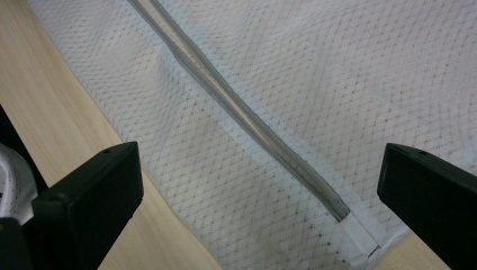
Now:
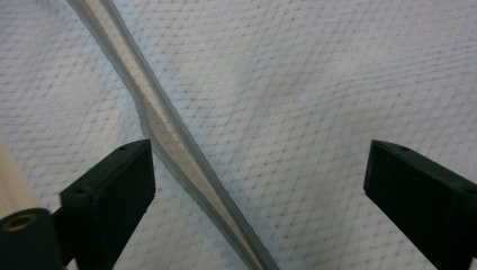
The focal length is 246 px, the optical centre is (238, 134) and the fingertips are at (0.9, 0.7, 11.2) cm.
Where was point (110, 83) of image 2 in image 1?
[149, 37]
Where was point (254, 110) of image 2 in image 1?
[252, 38]
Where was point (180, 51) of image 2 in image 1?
[196, 10]
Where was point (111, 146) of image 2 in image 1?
[153, 78]
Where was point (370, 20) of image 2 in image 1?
out of view
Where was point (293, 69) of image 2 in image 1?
[276, 7]
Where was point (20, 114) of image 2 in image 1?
[90, 65]
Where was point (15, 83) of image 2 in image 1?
[85, 47]
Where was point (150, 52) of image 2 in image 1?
[175, 12]
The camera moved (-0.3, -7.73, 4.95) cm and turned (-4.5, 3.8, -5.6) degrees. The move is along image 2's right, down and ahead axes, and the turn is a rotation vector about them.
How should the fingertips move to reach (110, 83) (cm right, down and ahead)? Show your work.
Same point in image 1: (149, 37)
Lens distortion: small
Without the rotation = (149, 37) rotated by (4.5, -3.8, 5.6) degrees = (138, 1)
Disparity in y = 1 - 83 = -82 px
Pixels from centre = 1 - 134 = -133 px
Depth = (focal length · move down - pixels from centre · move ahead) / disparity = (246 · (-7.73) - (-133) · 4.95) / (-82) = (-1901.58 - (-658.35)) / (-82) = -1243.23 / (-82) = 15.2 cm
Right of the camera = (x - centre x) · depth / focal length = (110 - 238) · 15.2 / 246 = -7.9 cm
Down from the camera = (y - centre y) · depth / focal length = (83 - 134) · 15.2 / 246 = -3.2 cm
From the fingertips = (right, down, depth) - fingertips = (-7.9, -3.2, 15.2) - (0.9, 0.7, 11.2) = (-8.8, -3.9, 4.0) cm
Between the fingers? no
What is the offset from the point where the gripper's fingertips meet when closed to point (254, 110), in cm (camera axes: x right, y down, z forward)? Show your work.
Same point in image 1: (252, 38)
Lens distortion: small
Without the rotation = (252, 38) rotated by (4.5, -3.8, 5.6) degrees = (246, 16)
Disparity in y = 16 - 110 = -94 px
Pixels from centre = 16 - 134 = -118 px
Depth = (focal length · move down - pixels from centre · move ahead) / disparity = (246 · (-7.73) - (-118) · 4.95) / (-94) = (-1901.58 - (-584.1)) / (-94) = -1317.48 / (-94) = 14.0 cm
Right of the camera = (x - centre x) · depth / focal length = (254 - 238) · 14.0 / 246 = 0.9 cm
Down from the camera = (y - centre y) · depth / focal length = (110 - 134) · 14.0 / 246 = -1.4 cm
From the fingertips = (right, down, depth) - fingertips = (0.9, -1.4, 14.0) - (0.9, 0.7, 11.2) = (0.0, -2.1, 2.8) cm
Between the fingers? no
